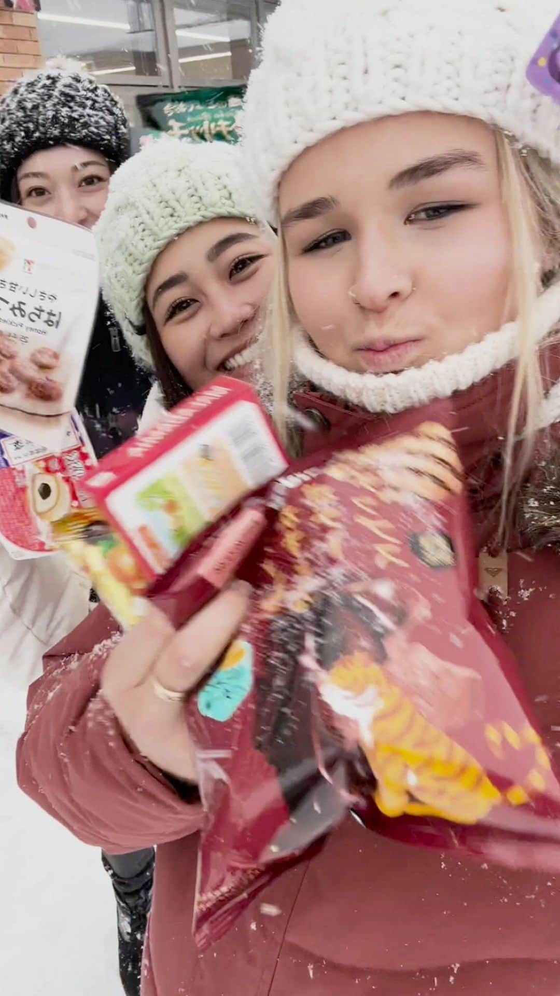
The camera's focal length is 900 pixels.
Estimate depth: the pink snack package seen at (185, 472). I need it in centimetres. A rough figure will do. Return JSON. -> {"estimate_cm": 55}
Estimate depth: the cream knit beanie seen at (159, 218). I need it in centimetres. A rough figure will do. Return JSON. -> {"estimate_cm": 101}
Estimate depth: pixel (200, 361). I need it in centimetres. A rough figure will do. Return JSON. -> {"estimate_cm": 101}
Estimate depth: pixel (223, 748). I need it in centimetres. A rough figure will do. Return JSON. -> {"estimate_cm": 53}
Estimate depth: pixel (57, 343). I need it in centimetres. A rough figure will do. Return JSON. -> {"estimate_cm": 103}
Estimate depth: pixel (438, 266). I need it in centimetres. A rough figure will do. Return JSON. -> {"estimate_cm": 62}
